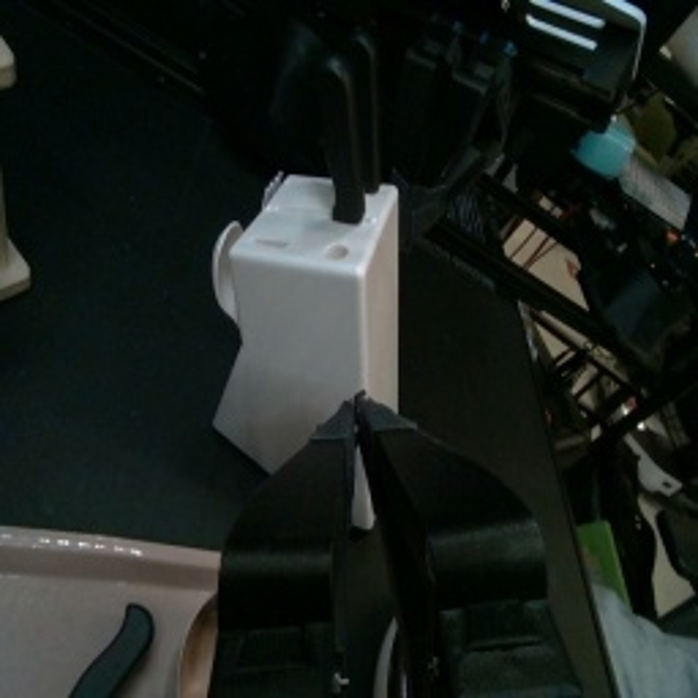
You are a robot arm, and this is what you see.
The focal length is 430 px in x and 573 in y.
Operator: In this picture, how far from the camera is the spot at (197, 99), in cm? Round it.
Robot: 40 cm
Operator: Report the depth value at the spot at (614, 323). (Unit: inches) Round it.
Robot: 24 in
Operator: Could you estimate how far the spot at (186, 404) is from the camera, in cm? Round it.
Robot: 26 cm
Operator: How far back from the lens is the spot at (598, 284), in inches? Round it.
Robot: 25 in
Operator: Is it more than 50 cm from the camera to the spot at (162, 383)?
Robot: no
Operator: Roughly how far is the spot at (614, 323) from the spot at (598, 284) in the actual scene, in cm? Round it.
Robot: 5 cm
